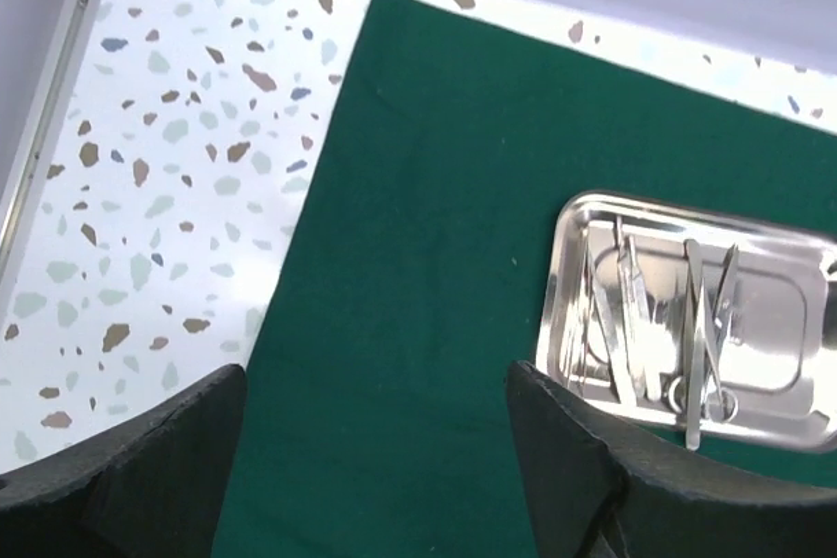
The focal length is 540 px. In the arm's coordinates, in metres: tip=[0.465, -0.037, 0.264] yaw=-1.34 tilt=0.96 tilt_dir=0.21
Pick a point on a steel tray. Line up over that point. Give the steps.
Steel tray: at (784, 326)
Where the gripper would land: (379, 356)
Offset right in the image ≈ 0.311 m
Offset up in the image ≈ 0.024 m
Image right, in the arm's axes = (cos(yaw), sin(yaw)) = (cos(-1.34), sin(-1.34)) = (0.229, -0.973)
Image up, in the arm's axes = (-sin(yaw), cos(yaw)) = (0.973, 0.229)
Move = offset right × image right + offset up × image up = 0.311 × (0.229, -0.973) + 0.024 × (0.973, 0.229) = (0.095, -0.297) m
Goal = tip + move = (0.465, -0.037) + (0.095, -0.297) = (0.560, -0.334) m
Distance to move = √(0.095² + (-0.297)²) = 0.312 m
Lined up to begin with (within 0.02 m)? 0.312 ≥ 0.02, so no
